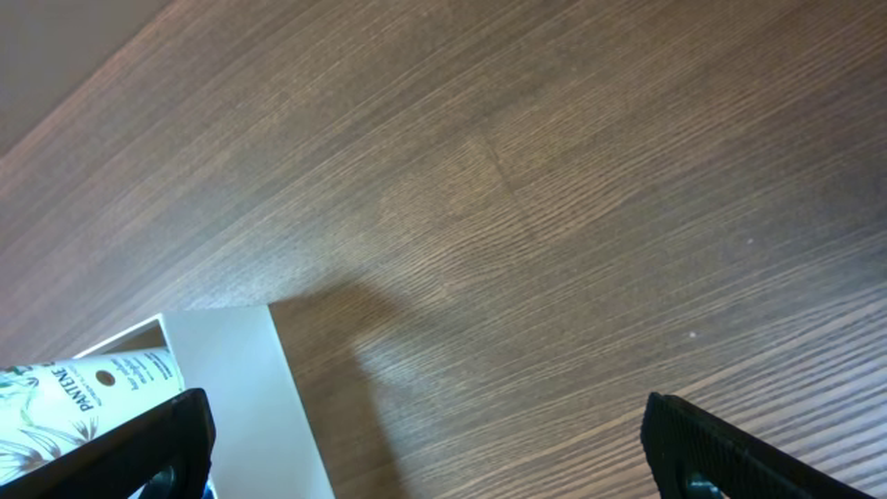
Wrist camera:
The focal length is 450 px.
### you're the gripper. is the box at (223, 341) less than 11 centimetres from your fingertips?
Nope

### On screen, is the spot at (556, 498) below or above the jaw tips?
Below

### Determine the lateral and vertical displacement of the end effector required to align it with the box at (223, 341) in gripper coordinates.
15.4 centimetres left, 12.0 centimetres down

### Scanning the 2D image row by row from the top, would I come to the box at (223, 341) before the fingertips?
Yep

